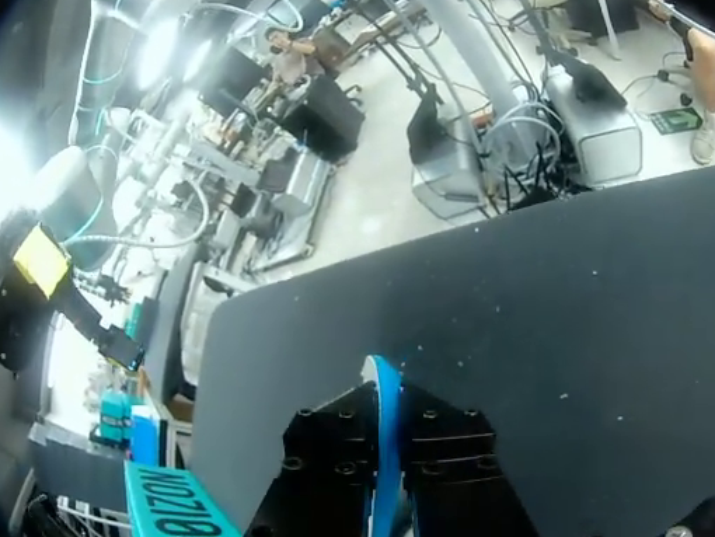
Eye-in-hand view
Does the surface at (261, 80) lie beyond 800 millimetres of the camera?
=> Yep.
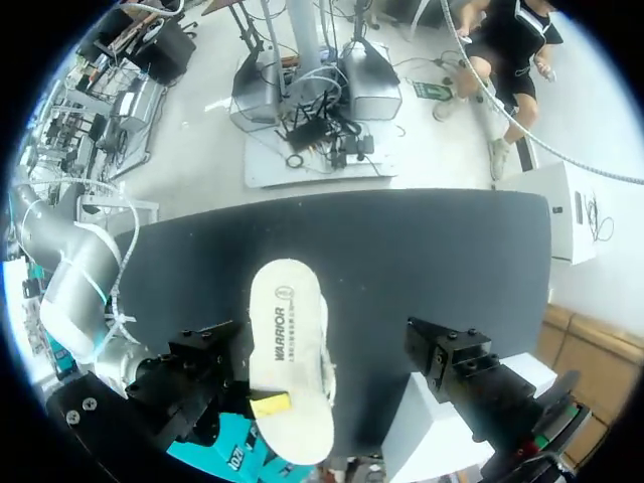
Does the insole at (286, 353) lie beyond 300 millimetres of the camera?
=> Nope.
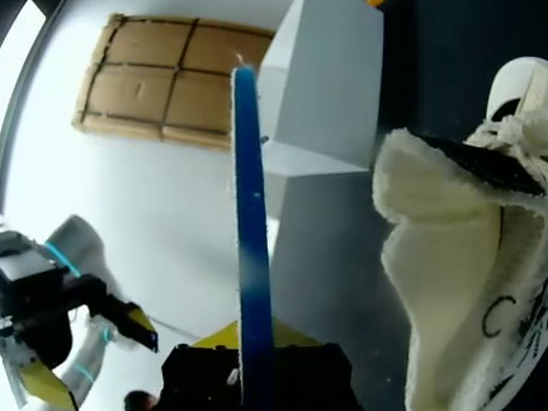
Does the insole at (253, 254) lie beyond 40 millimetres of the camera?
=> Yep.
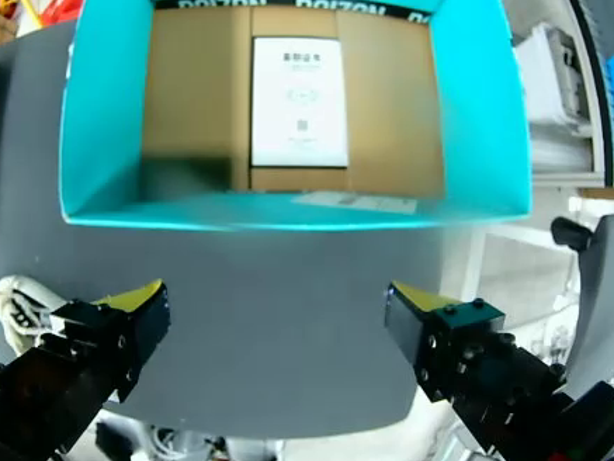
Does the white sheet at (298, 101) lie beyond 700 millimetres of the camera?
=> Nope.
